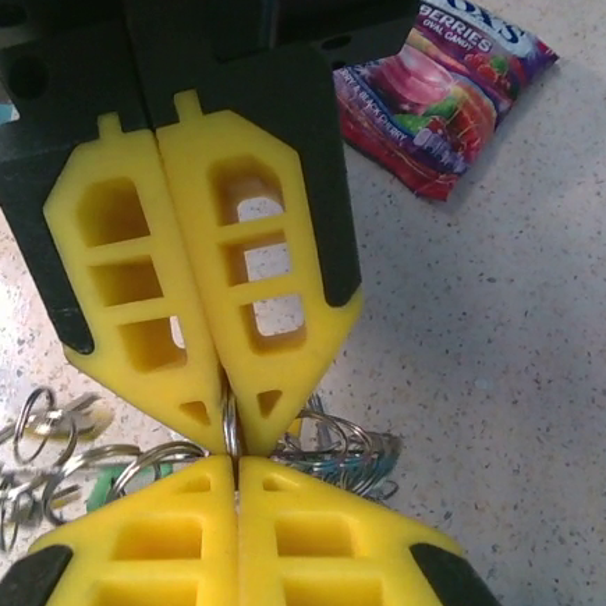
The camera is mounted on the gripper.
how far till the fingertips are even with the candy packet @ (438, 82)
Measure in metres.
~0.290 meters.
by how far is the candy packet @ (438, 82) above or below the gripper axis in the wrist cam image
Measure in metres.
Up 0.035 meters.
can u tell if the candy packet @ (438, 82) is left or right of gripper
Right.
